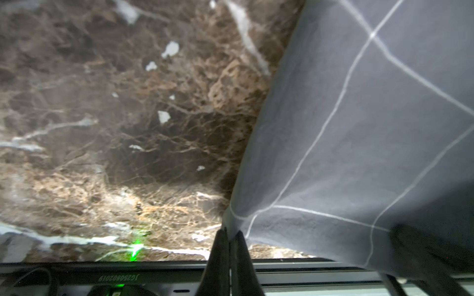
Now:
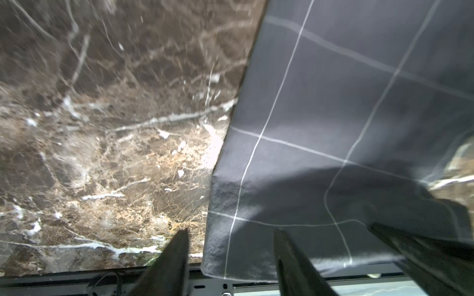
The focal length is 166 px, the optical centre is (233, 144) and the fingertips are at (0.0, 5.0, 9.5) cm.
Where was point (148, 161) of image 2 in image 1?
[90, 81]
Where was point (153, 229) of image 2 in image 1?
[109, 212]
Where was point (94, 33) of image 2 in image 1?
out of view
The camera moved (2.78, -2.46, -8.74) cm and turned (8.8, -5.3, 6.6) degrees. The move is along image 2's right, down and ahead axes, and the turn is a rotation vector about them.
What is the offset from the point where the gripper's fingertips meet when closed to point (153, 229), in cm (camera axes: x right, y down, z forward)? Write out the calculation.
Same point in image 1: (109, 212)
Lens distortion: small, but non-square pixels can throw off triangulation
Depth by eye ≈ 20.4 cm
Right of the camera ≈ -9.9 cm
Down from the camera ≈ 9.7 cm
From the fingertips = (right, down, depth) - fingertips = (-9.9, 9.7, 20.4) - (0.0, 5.0, 9.5) = (-9.9, 4.7, 10.9) cm
Between the fingers? no
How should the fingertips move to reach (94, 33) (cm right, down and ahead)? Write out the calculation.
Same point in image 1: out of view, so can't triangulate
Depth by eye ≈ 13.5 cm
Right of the camera ≈ -11.4 cm
Down from the camera ≈ -8.5 cm
From the fingertips = (right, down, depth) - fingertips = (-11.4, -8.5, 13.5) - (0.0, 5.0, 9.5) = (-11.4, -13.5, 4.0) cm
Between the fingers? no
